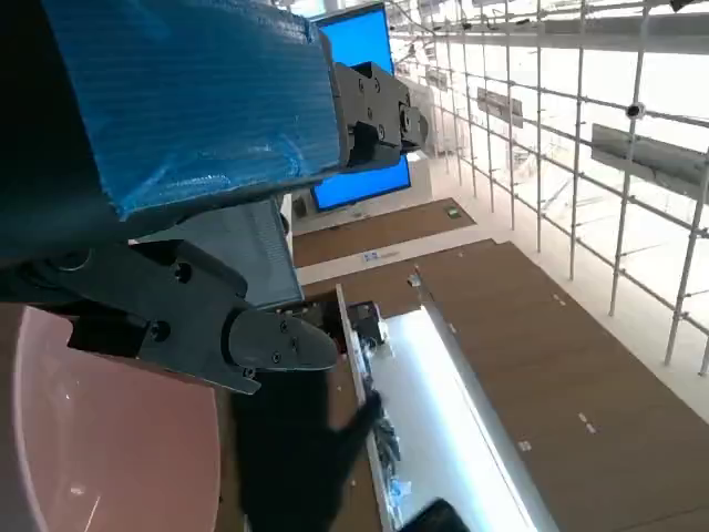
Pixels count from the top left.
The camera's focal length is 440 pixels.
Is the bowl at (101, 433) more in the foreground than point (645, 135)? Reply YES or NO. YES
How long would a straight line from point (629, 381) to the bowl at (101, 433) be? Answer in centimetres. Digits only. 274.1
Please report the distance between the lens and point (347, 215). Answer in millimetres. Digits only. 4840
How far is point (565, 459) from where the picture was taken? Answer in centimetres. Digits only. 207.6
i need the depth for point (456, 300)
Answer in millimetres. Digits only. 3261
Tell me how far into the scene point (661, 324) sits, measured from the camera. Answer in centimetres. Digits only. 278.3
